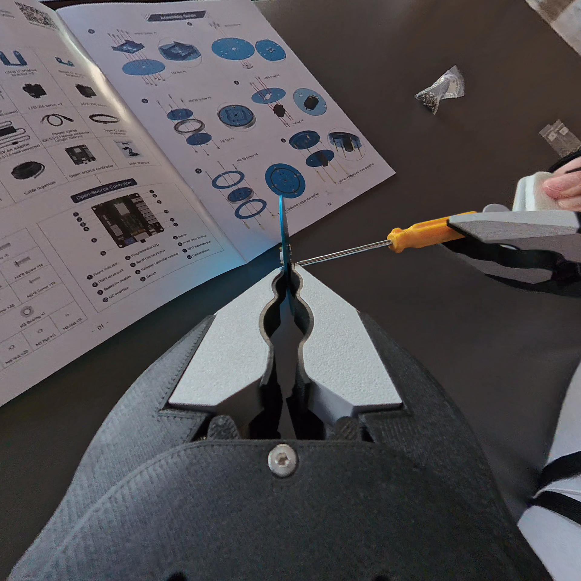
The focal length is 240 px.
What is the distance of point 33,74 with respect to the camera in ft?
0.573

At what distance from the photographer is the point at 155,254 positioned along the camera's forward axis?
0.543 ft

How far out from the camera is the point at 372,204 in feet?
0.845

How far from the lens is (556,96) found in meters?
0.481

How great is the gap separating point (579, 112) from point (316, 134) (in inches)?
24.48

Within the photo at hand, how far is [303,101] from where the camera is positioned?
0.897 ft

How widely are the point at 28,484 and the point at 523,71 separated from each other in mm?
864

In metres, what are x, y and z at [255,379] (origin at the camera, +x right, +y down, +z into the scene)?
(-0.010, 0.026, 0.071)

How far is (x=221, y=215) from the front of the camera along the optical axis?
0.664 ft

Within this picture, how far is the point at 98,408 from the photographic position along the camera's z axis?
14.2cm

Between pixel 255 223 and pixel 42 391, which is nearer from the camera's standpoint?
pixel 42 391

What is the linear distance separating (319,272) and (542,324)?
0.893 ft

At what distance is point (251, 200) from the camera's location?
21.5 cm

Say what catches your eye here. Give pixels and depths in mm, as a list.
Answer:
- dark table (440, 346): 227 mm
- thin blue round disc (284, 232): 135 mm
- open printed booklet (132, 151): 187 mm

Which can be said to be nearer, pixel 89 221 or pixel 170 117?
pixel 89 221

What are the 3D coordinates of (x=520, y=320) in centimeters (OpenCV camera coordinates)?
(25.2, 3.3, 26.7)

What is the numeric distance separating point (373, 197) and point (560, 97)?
574 millimetres

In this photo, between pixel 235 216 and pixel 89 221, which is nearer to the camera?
pixel 89 221
